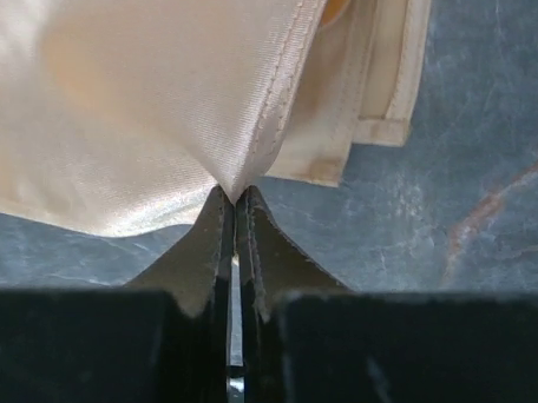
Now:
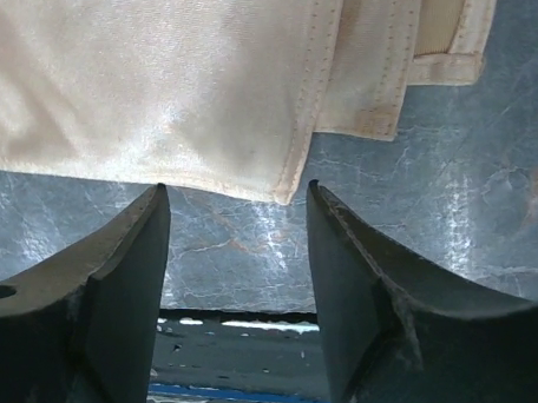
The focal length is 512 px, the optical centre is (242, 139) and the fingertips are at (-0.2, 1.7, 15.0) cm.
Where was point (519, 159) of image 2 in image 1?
[439, 217]
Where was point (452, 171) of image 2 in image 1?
[386, 224]
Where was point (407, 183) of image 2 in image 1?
[348, 233]
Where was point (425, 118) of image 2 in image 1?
[366, 173]
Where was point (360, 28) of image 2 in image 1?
[319, 91]
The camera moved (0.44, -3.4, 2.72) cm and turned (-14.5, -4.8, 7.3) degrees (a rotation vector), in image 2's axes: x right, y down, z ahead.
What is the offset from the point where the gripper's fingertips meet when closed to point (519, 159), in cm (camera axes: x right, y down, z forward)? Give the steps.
In image 1: (439, 217)
Lens distortion: small
With the camera's turn undone = (439, 217) rotated by (14.5, 4.8, -7.3) degrees = (490, 58)
Parallax in y = 58 - 159 = -101 px
Pixels from centre = 58 - 139 = -81 px
Depth = (focal length * move down - pixels from centre * move ahead) / parallax = (512 * (-3.4) - (-81) * 2.72) / (-101) = (-1740.8 - (-220.32)) / (-101) = -1520.48 / (-101) = 15.1 cm
Right of the camera = (x - centre x) * depth / focal length = (519 - 242) * 15.1 / 512 = 8.2 cm
Down from the camera = (y - centre y) * depth / focal length = (159 - 139) * 15.1 / 512 = 0.6 cm
From the fingertips = (right, down, depth) - fingertips = (8.2, 0.6, 15.1) - (-0.2, 1.7, 15.0) = (8.4, -1.1, 0.1) cm
Would the fingertips close on that exact spot? no
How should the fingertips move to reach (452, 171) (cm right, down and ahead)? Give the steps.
In image 1: (386, 224)
Lens distortion: small
With the camera's turn undone = (386, 224) rotated by (14.5, 4.8, -7.3) degrees = (434, 72)
Parallax in y = 72 - 171 = -99 px
Pixels from centre = 72 - 139 = -67 px
Depth = (focal length * move down - pixels from centre * move ahead) / parallax = (512 * (-3.4) - (-67) * 2.72) / (-99) = (-1740.8 - (-182.24)) / (-99) = -1558.56 / (-99) = 15.7 cm
Right of the camera = (x - centre x) * depth / focal length = (452 - 242) * 15.7 / 512 = 6.4 cm
Down from the camera = (y - centre y) * depth / focal length = (171 - 139) * 15.7 / 512 = 1.0 cm
From the fingertips = (right, down, depth) - fingertips = (6.4, 1.0, 15.7) - (-0.2, 1.7, 15.0) = (6.6, -0.7, 0.7) cm
Would the fingertips close on that exact spot? no
